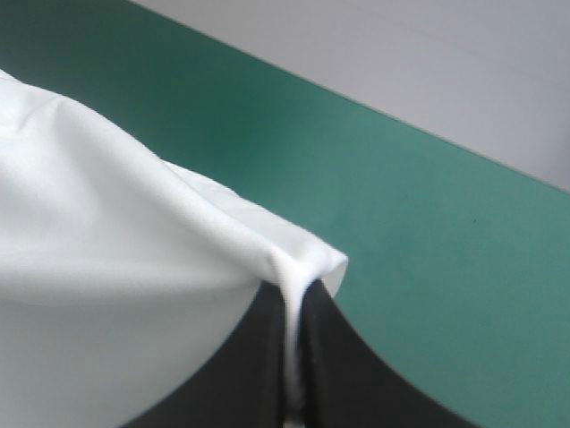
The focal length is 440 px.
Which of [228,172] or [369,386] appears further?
[228,172]

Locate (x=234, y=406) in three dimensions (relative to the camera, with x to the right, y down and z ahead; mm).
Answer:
(-7, 28, 66)

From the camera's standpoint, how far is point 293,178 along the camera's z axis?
556 mm

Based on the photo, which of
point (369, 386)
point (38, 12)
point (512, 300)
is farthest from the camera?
point (38, 12)

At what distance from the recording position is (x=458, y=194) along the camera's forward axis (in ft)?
1.92

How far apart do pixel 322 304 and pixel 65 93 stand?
590 millimetres

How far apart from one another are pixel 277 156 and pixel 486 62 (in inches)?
12.33

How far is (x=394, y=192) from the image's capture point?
0.57 meters

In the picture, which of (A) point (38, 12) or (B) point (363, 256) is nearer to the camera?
(B) point (363, 256)

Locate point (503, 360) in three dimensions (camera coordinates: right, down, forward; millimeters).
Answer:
(221, 148, 461)

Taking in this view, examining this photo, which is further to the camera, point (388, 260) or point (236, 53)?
point (236, 53)

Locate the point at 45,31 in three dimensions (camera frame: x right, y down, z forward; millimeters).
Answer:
(-351, -267, 642)

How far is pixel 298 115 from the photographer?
62.6 cm

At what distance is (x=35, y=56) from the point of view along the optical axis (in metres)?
0.61

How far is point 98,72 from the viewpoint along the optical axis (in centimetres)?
61.1

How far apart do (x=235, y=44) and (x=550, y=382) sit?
0.62 m

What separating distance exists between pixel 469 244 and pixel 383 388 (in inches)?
20.17

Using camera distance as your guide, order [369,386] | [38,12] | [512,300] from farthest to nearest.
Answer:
[38,12] > [512,300] > [369,386]

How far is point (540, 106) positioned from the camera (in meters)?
0.61

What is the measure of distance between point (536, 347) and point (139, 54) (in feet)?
2.08

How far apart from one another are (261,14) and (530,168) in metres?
0.47

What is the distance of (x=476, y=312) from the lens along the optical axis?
487 mm

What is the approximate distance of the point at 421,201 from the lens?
568mm
